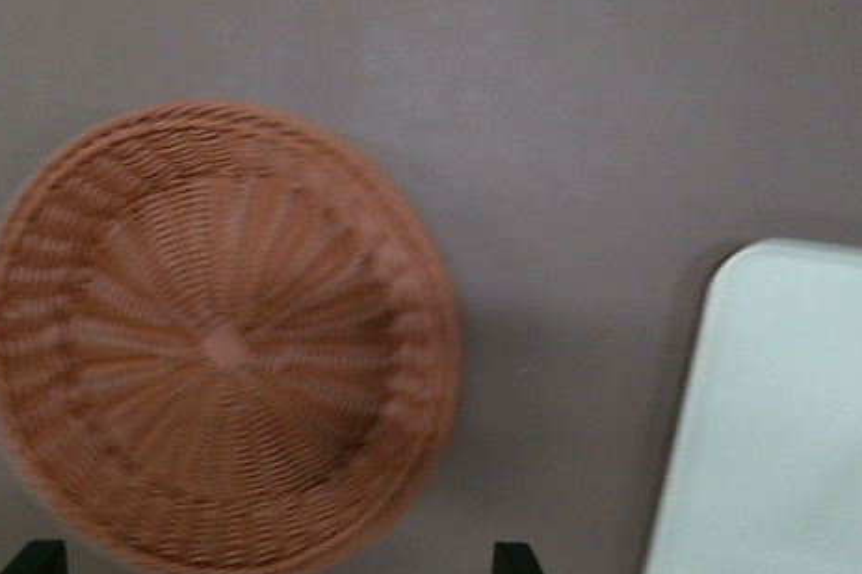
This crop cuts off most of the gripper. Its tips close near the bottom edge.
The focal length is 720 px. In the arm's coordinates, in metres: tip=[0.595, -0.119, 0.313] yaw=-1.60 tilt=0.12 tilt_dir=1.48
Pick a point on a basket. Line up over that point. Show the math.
Basket: pixel (218, 340)
Spot straight below the gripper: (375, 330)
Error right in the picture ~ -0.102 m
Error up in the picture ~ -0.008 m
Picture right, in the arm's axes = (cos(yaw), sin(yaw)) = (cos(-1.60), sin(-1.60)) = (-0.029, -1.000)
Picture up, in the arm's axes = (-sin(yaw), cos(yaw)) = (1.000, -0.029)
Move = error right * picture right + error up * picture up = -0.102 * (-0.029, -1.000) + (-0.008) * (1.000, -0.029) = (-0.005, 0.102) m
New position = tip + move = (0.595, -0.119) + (-0.005, 0.102) = (0.590, -0.017) m
Distance to move = sqrt((-0.005)**2 + 0.102**2) = 0.102 m
Already lined up (within 0.02 m)? 0.102 >= 0.02, so no
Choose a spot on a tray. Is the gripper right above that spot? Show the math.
Tray: pixel (799, 461)
Spot straight below the gripper: (375, 330)
Error right in the picture ~ 0.265 m
Error up in the picture ~ -0.082 m
Picture right, in the arm's axes = (cos(yaw), sin(yaw)) = (cos(-1.60), sin(-1.60)) = (-0.029, -1.000)
Picture up, in the arm's axes = (-sin(yaw), cos(yaw)) = (1.000, -0.029)
Move = error right * picture right + error up * picture up = 0.265 * (-0.029, -1.000) + (-0.082) * (1.000, -0.029) = (-0.090, -0.263) m
New position = tip + move = (0.595, -0.119) + (-0.090, -0.263) = (0.505, -0.382) m
Distance to move = sqrt((-0.090)**2 + (-0.263)**2) = 0.278 m
Lined up (within 0.02 m)? 0.278 >= 0.02, so no
